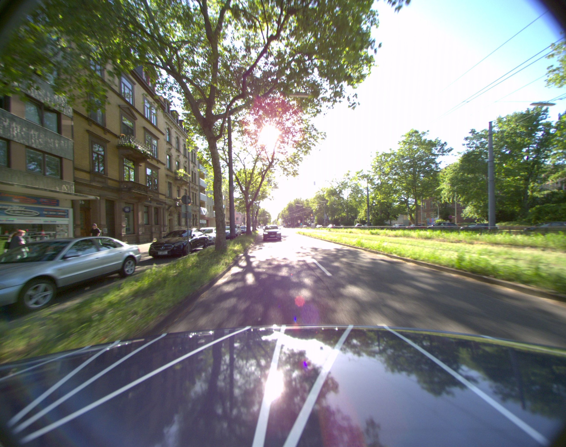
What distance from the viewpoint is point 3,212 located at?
9.56 m

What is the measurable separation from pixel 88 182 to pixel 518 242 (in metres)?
26.0

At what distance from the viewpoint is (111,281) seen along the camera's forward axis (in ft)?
21.5

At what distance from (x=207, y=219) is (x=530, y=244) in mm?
42427

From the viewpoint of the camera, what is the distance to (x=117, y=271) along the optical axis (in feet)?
20.0

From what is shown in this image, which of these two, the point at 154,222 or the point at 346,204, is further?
the point at 346,204

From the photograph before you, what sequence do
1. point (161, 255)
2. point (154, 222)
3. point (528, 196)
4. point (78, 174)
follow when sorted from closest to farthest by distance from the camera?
point (161, 255) → point (78, 174) → point (154, 222) → point (528, 196)

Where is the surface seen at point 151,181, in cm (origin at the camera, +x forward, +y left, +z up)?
(2195, 1464, 492)

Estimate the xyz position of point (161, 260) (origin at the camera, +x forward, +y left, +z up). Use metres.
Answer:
(10.36, 6.37, -1.82)

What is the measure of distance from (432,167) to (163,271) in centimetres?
3765

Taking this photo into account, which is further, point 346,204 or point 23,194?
point 346,204

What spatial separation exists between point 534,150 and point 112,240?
60580 mm

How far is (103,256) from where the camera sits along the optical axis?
6258mm

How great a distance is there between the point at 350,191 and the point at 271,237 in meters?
44.1

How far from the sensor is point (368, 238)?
16.8m

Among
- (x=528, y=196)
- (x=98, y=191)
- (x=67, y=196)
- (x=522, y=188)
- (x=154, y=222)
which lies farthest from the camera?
(x=528, y=196)

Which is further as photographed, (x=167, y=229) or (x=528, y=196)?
(x=528, y=196)

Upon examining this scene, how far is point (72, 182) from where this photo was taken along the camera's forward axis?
12.9m

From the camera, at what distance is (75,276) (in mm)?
4730

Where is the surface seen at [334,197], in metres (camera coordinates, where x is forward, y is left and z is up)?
(71.96, -18.34, 10.15)

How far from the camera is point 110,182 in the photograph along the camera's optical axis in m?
16.2

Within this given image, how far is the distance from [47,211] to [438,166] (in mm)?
42921

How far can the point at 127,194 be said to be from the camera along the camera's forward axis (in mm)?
17124
